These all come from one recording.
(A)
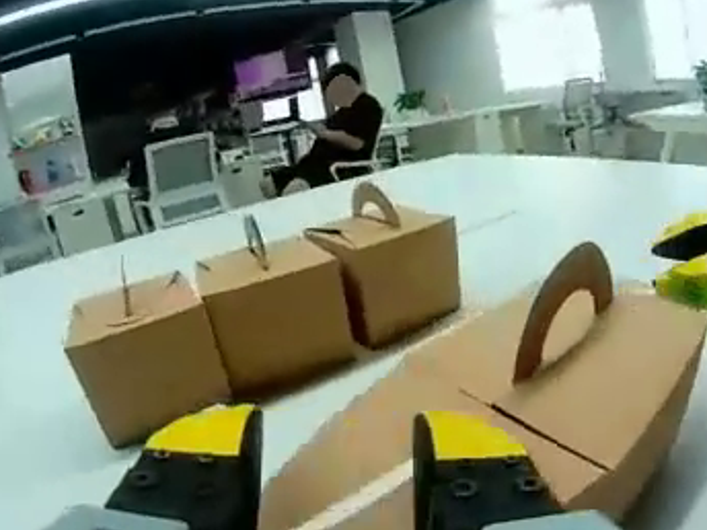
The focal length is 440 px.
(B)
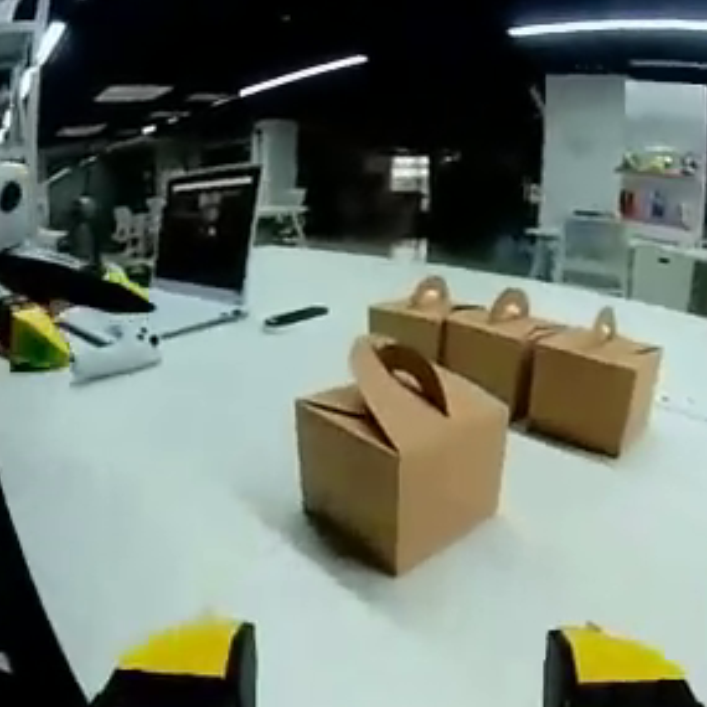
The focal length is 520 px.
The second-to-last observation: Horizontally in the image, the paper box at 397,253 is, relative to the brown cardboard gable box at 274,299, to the right.
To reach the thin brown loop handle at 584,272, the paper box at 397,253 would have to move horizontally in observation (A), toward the right.
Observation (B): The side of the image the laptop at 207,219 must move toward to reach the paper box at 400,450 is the right.
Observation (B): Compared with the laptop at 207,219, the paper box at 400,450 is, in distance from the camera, closer.
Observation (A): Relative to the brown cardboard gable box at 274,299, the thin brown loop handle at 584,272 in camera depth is closer.
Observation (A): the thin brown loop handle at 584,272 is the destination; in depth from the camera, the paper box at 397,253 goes closer
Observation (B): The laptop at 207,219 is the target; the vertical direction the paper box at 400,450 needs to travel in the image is up.
